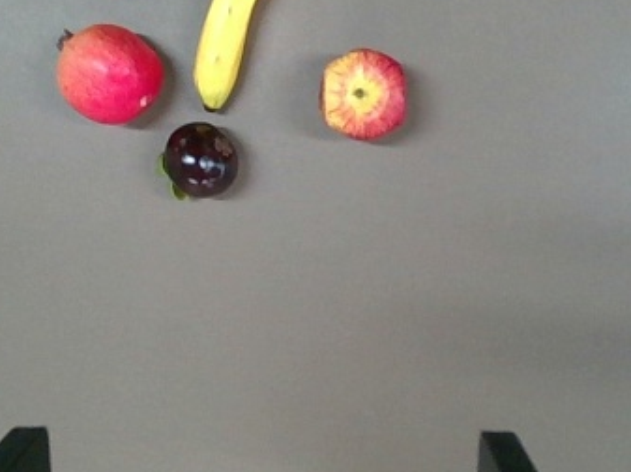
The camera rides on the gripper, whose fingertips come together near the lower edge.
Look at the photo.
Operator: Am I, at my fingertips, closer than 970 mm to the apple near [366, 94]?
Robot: Yep
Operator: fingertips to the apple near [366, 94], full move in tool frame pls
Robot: 51 mm to the right, 102 mm up, 382 mm forward
